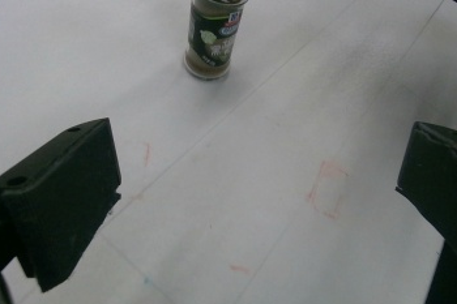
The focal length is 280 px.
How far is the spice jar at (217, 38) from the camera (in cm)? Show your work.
Physical size ≈ 3.4 cm
Opposite edges: (188, 35), (234, 40)
Size in the image = √((234 − 188)² + (40 − 35)²) = 46 px
Depth = focal length × physical size / size in the image = 280 × 3.4 / 46 = 20.7 cm
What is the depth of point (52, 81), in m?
0.21
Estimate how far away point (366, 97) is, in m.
0.29
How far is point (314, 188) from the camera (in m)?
0.22
